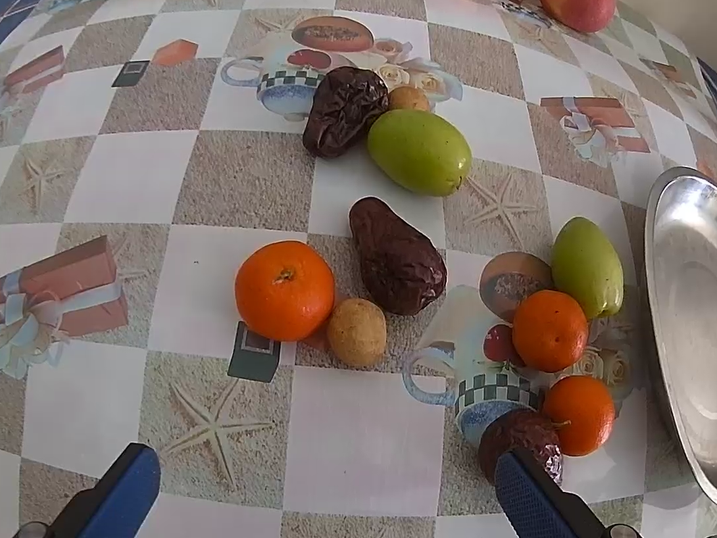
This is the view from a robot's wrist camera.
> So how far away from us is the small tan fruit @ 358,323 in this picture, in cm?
15.2 cm.
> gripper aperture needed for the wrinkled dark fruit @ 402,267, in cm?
3.1 cm.
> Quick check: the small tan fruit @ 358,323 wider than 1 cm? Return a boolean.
True
